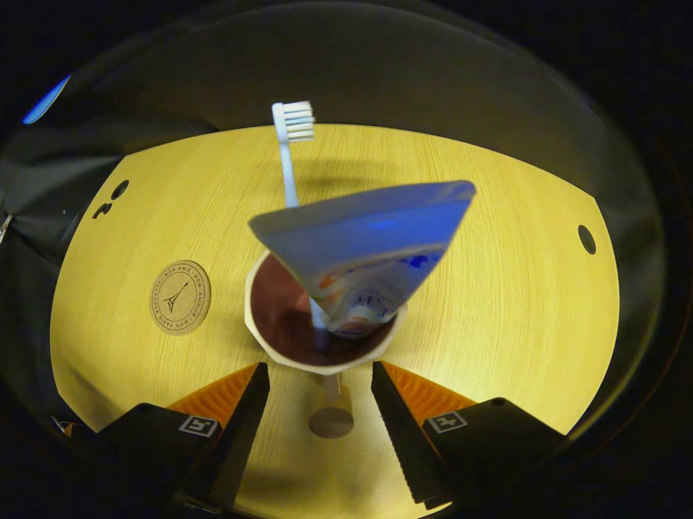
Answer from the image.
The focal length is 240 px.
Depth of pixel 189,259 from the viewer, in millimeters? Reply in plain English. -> It's about 217 mm away.
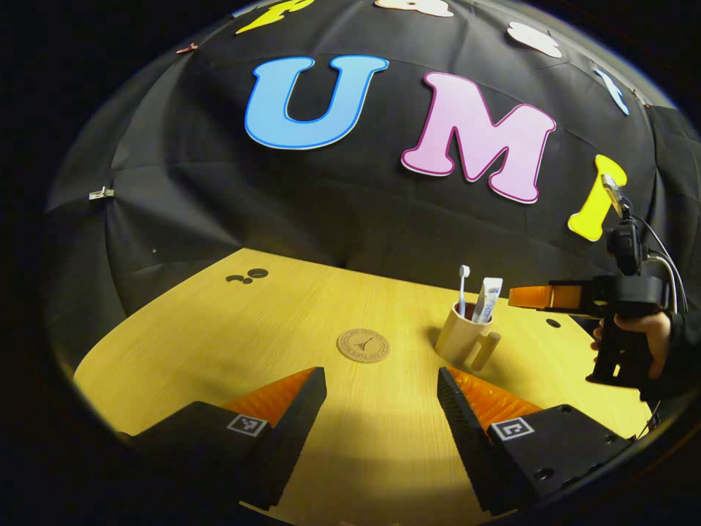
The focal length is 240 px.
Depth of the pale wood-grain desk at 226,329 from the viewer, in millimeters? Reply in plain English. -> It's about 352 mm away.
